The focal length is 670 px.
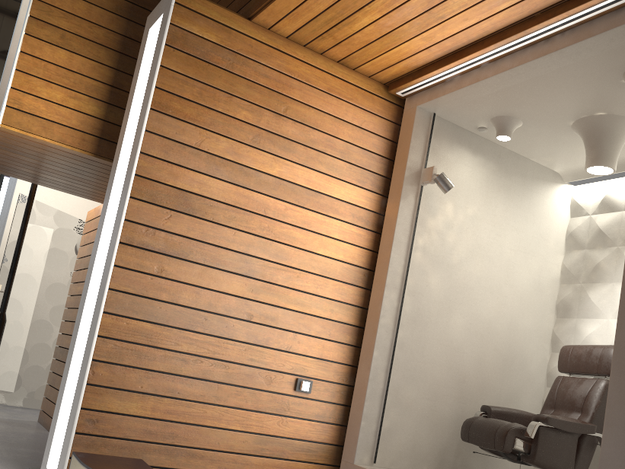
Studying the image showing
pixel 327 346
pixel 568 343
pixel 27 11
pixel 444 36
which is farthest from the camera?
pixel 568 343

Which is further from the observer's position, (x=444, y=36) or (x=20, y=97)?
(x=20, y=97)

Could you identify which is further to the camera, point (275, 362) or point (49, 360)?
point (49, 360)

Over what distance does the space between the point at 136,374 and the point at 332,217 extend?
65.2 inches

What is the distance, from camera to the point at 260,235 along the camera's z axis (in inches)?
167

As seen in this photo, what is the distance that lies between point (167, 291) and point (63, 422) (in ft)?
3.13

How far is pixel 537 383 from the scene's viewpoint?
16.9 feet

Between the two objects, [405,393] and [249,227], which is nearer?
[249,227]

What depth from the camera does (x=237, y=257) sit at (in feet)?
13.6

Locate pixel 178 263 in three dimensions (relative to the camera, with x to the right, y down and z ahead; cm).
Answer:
(-79, 17, 394)

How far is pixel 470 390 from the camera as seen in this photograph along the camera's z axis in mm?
4796

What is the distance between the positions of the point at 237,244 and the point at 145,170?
71cm

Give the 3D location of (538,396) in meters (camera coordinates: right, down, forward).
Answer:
(1.74, 1.24, 5.15)

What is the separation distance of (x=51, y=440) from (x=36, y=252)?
403 cm

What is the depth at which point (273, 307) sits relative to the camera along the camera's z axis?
13.9 feet

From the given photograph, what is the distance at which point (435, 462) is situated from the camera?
457 cm

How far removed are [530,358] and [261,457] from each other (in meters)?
2.28

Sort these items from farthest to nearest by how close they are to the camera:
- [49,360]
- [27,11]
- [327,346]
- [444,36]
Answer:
1. [49,360]
2. [27,11]
3. [327,346]
4. [444,36]

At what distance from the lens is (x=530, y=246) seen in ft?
17.2

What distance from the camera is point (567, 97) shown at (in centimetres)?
424

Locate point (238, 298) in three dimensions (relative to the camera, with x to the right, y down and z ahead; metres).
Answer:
(-0.45, 0.39, 4.12)

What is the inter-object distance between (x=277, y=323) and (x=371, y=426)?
0.92m

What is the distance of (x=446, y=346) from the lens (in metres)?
4.71
